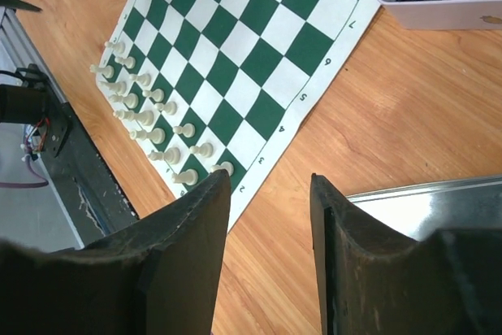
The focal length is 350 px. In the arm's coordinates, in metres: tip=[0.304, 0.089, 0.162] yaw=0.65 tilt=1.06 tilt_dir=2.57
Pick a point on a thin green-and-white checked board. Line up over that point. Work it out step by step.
Thin green-and-white checked board: at (246, 15)
Going straight down, the gripper lands at: (373, 174)
Gap right in the picture ≈ -0.127 m
Gap up in the picture ≈ 0.160 m
Picture right, in the arm's axes = (cos(yaw), sin(yaw)) = (cos(0.65), sin(0.65)) = (0.796, 0.605)
Picture up, in the arm's axes = (-sin(yaw), cos(yaw)) = (-0.605, 0.796)
Move = gap right × picture right + gap up × picture up = -0.127 × (0.796, 0.605) + 0.160 × (-0.605, 0.796) = (-0.198, 0.051) m
Target = tip + move = (0.304, 0.089) + (-0.198, 0.051) = (0.106, 0.140) m
Distance to move = √((-0.198)² + 0.051²) = 0.204 m
Lined up before the move (within 0.02 m)? 0.204 ≥ 0.02, so no
